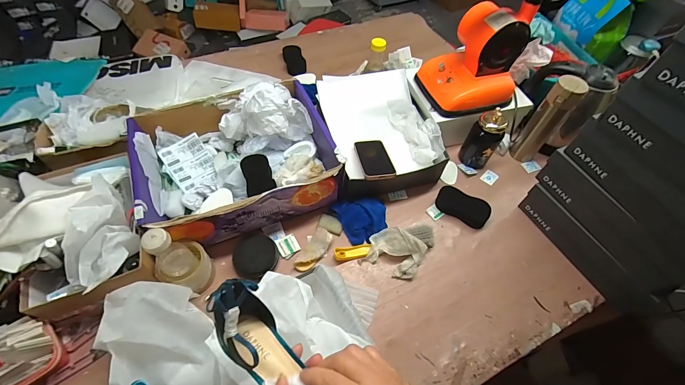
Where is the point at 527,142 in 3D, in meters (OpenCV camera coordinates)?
(0.494, -0.135, 0.853)

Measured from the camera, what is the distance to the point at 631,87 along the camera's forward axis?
0.488 metres

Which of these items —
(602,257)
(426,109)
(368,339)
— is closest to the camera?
(368,339)

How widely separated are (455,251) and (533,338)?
0.216 meters

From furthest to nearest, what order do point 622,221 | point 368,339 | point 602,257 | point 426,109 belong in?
1. point 426,109
2. point 602,257
3. point 622,221
4. point 368,339

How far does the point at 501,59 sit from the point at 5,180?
110.5 centimetres

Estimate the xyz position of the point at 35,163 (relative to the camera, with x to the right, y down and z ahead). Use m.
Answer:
(-0.672, -0.063, 0.698)

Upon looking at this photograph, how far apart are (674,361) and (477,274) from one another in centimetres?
54.8

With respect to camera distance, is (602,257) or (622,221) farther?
(602,257)

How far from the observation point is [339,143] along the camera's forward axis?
0.797 meters

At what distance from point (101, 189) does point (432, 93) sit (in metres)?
0.763

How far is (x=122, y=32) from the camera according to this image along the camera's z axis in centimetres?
210.8

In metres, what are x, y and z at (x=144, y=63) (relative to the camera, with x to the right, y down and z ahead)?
(-0.616, -0.401, 0.993)

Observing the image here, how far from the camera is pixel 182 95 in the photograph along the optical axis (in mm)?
927

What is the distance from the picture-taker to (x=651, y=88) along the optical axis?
1.526ft

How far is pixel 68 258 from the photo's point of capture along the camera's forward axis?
534 mm

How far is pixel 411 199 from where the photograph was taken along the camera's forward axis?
0.796 m

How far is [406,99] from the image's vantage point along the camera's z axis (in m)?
0.834

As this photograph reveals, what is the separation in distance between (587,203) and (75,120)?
1.136m

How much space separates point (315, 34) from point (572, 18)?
0.841m

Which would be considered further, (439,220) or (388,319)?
(439,220)

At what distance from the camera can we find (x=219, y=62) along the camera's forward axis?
1.070 metres
